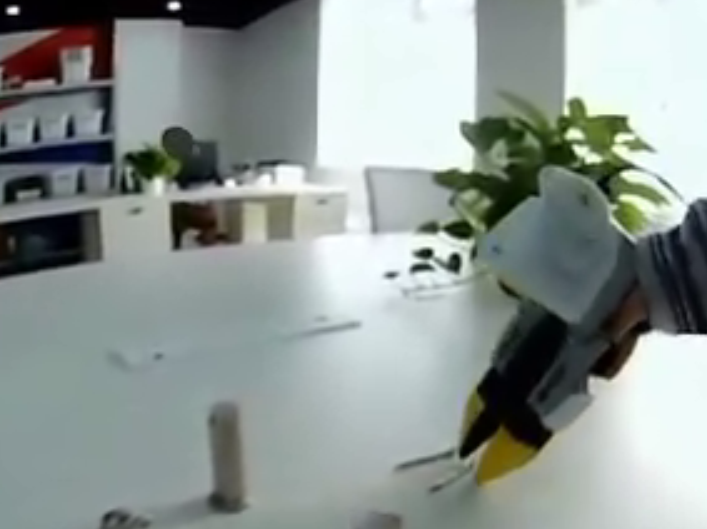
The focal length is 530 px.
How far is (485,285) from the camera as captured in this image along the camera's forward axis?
37.61 inches

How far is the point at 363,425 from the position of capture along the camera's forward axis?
0.408 m

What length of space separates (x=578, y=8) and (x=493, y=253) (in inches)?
118.18

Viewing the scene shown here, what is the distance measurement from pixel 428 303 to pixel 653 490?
1.589 ft

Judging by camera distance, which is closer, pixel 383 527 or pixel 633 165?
pixel 383 527

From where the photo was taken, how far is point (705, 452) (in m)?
0.402

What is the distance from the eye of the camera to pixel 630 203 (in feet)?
2.836

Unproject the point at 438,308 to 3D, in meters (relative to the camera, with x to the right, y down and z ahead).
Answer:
(0.125, 0.061, 0.774)

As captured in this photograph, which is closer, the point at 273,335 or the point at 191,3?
the point at 273,335

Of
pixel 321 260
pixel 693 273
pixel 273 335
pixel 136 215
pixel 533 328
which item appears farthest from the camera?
pixel 136 215

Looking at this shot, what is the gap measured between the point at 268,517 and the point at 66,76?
5.503 meters

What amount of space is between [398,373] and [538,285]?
0.275 m

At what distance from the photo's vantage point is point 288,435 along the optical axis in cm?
38.4

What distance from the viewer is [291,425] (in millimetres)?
399

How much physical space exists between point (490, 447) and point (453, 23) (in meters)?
3.633

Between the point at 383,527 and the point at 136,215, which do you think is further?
the point at 136,215

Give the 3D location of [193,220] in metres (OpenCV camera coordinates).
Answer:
(-1.290, -0.394, 4.242)

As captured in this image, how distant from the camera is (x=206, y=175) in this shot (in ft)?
12.704

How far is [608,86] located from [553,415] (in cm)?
278.7

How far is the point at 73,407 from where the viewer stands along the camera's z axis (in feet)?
1.307

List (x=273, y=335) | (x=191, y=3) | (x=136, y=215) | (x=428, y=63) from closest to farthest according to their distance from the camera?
(x=273, y=335)
(x=136, y=215)
(x=428, y=63)
(x=191, y=3)

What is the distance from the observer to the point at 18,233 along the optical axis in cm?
423.3

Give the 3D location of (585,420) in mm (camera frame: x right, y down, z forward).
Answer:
(221, 131, 447)
